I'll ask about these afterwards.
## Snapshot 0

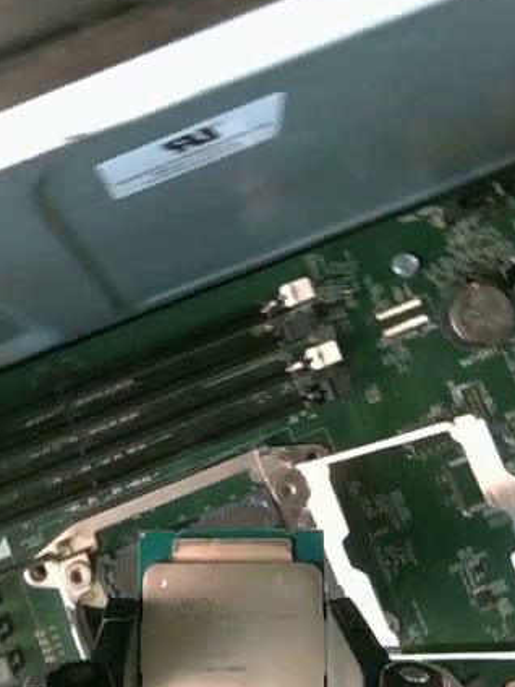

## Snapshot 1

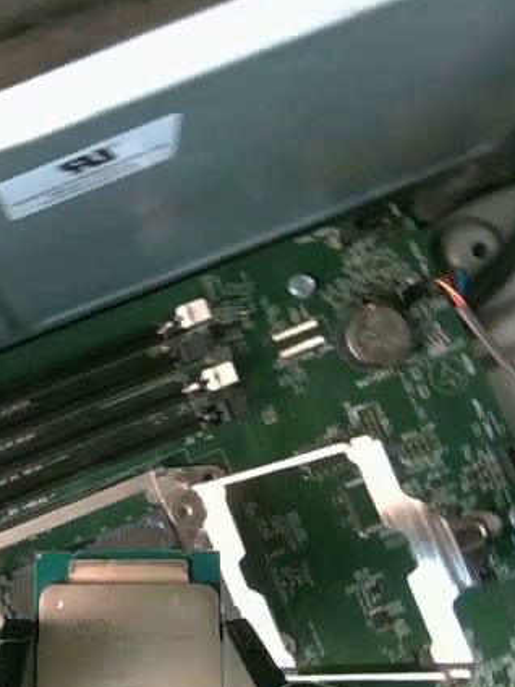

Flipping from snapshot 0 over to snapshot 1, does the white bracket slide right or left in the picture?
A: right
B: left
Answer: B
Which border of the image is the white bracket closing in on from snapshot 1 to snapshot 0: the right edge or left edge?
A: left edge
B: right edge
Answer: B
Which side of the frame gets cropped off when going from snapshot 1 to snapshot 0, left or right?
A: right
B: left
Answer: A
